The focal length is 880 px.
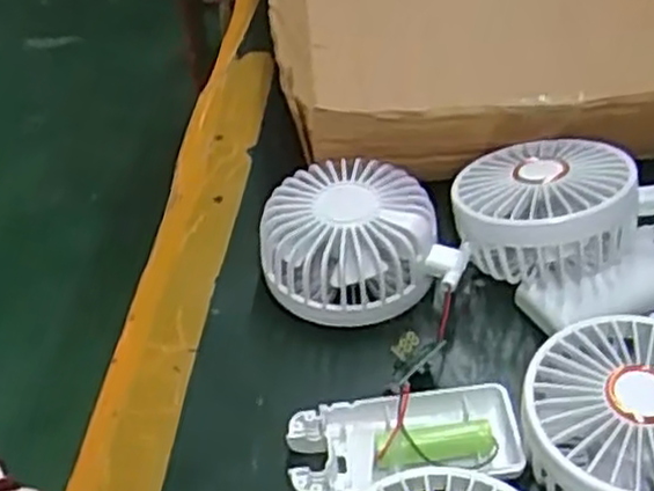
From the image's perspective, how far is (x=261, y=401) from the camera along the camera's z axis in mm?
400

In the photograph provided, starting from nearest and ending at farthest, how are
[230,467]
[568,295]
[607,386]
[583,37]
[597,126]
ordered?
1. [607,386]
2. [230,467]
3. [568,295]
4. [597,126]
5. [583,37]

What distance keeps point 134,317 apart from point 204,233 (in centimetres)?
6.4

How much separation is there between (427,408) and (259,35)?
0.345 m

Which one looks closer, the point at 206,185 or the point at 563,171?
the point at 563,171

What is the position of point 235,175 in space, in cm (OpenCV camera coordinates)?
(-5.4, -4.2, 52.5)

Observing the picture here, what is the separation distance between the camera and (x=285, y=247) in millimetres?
427

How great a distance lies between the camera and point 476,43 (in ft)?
4.102

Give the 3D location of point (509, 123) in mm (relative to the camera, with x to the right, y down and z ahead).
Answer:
(93, -62, 446)

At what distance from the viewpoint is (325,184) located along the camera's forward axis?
44.3 centimetres

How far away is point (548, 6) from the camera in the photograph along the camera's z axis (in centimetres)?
120.0

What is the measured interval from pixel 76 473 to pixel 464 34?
99.2 centimetres

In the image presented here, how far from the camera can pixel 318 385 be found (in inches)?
15.89

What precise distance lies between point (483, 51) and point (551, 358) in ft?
3.186

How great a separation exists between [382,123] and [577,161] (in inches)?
3.96

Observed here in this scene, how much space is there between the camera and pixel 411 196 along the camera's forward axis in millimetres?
426

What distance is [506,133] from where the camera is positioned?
45.3 centimetres

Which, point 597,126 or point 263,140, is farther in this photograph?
point 263,140

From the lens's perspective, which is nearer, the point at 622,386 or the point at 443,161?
the point at 622,386

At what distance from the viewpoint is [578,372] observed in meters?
0.347

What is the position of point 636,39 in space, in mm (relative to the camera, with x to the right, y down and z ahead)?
(431, -287, 1212)

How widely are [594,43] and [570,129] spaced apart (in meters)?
0.827

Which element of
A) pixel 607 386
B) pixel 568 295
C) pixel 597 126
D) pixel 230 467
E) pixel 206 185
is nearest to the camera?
pixel 607 386
